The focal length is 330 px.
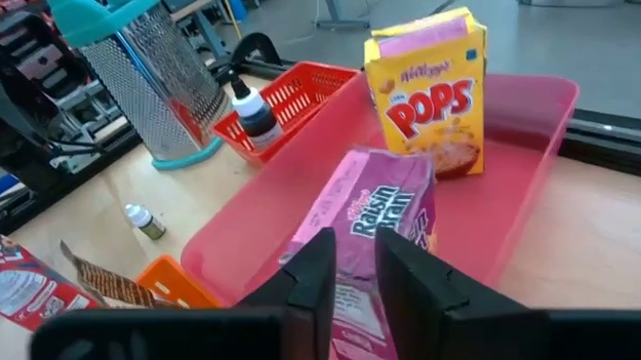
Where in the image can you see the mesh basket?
(157, 69)

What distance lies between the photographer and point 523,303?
0.201m

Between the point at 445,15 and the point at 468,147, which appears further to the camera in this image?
the point at 468,147

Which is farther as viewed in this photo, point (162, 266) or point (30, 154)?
point (30, 154)

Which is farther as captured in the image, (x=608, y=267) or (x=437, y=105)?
(x=437, y=105)

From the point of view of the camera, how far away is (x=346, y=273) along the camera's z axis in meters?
0.117

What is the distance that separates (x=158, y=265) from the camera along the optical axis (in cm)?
25.5

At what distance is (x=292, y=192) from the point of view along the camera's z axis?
1.025 feet

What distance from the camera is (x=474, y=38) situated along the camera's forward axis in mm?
217

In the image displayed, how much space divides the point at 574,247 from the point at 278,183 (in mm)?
224

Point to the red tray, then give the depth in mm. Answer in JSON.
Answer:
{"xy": [301, 90], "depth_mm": 439}

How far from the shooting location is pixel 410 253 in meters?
0.083

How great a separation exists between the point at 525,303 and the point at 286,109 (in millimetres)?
335

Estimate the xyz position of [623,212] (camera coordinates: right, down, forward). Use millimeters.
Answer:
(201, 22, 218)

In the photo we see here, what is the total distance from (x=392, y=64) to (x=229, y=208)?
6.51 inches

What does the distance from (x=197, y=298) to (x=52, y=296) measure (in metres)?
0.136

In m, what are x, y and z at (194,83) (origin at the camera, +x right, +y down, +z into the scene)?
(-0.169, -0.129, 0.444)

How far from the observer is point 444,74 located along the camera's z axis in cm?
23.4

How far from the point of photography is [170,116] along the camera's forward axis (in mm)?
423
